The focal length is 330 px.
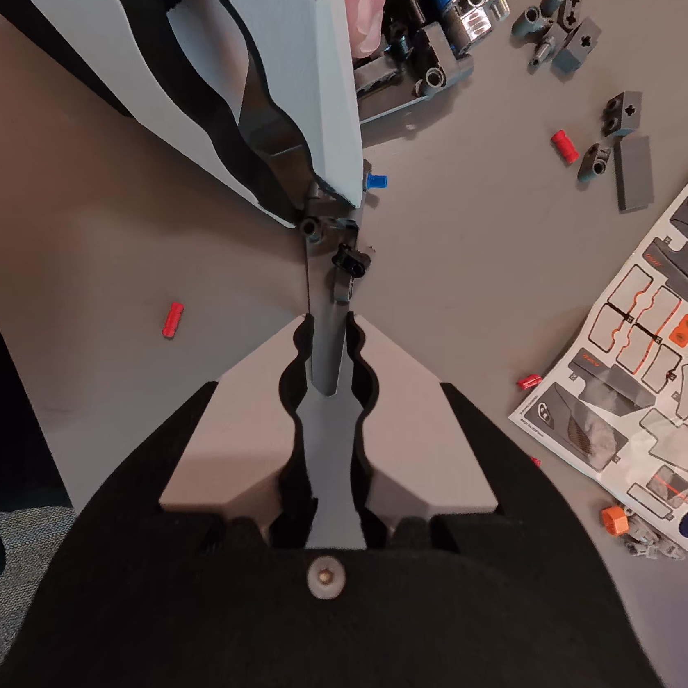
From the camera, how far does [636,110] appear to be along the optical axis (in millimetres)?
160

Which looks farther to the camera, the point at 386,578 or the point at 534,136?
the point at 534,136

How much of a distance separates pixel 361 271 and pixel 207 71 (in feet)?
0.290

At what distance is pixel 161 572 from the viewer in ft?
0.157

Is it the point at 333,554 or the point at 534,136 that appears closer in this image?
the point at 333,554

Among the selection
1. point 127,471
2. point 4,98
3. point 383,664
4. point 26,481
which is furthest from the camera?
point 26,481

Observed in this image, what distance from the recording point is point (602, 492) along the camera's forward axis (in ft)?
0.631

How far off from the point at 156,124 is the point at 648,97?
0.730ft

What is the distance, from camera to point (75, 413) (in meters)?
0.143

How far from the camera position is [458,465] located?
7.2 cm

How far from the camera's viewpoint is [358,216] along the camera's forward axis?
149 millimetres

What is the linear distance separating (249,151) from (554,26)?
5.75 inches

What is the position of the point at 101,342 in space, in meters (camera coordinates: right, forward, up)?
(-0.108, 0.142, 0.000)

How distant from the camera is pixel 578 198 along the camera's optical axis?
0.170m

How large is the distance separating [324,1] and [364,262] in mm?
79

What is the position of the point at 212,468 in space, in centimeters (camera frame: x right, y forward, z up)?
(-2.8, 6.8, -2.6)

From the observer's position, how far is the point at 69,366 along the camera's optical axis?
0.463 feet

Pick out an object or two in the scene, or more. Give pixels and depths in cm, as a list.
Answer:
- grey table [469,253]: 16.5 cm
- sticker sheet [639,381]: 18.0 cm
- thin grey panel [325,364]: 15.9 cm
- black connector [349,263]: 14.0 cm
